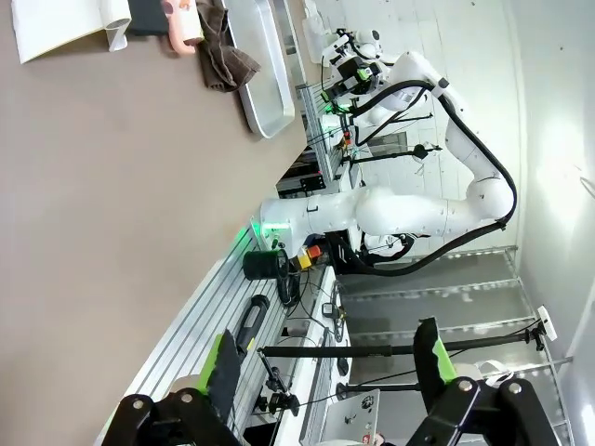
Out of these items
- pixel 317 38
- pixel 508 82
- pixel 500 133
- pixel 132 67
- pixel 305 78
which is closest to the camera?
pixel 132 67

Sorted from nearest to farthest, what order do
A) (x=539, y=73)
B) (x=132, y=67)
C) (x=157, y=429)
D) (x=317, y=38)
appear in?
(x=157, y=429) → (x=132, y=67) → (x=317, y=38) → (x=539, y=73)

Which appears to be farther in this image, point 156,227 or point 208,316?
point 208,316

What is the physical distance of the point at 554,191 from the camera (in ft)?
8.24

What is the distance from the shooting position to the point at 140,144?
365mm

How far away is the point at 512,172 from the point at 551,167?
81.9 centimetres

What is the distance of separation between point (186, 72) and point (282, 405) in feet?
2.45

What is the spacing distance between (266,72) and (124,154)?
0.54 m

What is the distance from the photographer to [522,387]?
0.08m

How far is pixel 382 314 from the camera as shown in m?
3.63

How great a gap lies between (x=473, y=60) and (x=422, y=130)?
3.280 ft

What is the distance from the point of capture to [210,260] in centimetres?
49.3

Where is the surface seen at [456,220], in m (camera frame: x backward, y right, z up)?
(-0.812, 0.412, 0.019)

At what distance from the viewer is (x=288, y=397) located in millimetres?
770

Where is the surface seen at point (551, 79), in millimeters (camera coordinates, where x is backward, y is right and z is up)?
(-2135, 2218, 1294)

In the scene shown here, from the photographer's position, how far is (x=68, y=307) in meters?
0.25

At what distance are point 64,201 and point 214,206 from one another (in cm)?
26.8

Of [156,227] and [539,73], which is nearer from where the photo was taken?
[156,227]

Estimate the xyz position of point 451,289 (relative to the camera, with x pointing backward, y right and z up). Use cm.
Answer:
(-364.5, 180.7, -72.4)

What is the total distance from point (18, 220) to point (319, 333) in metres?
1.03

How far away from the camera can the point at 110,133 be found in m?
0.32

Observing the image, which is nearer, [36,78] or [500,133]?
[36,78]

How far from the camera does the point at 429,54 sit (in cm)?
305.8
